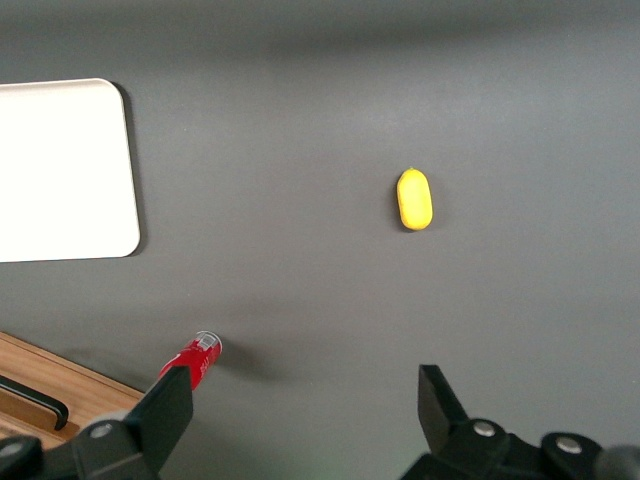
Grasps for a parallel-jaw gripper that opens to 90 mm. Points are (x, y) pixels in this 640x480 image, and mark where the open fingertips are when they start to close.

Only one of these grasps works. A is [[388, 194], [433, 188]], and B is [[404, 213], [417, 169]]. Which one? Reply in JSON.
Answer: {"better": "A", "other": "finger_hits_object"}

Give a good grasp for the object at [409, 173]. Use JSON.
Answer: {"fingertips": [[390, 202], [433, 196]]}

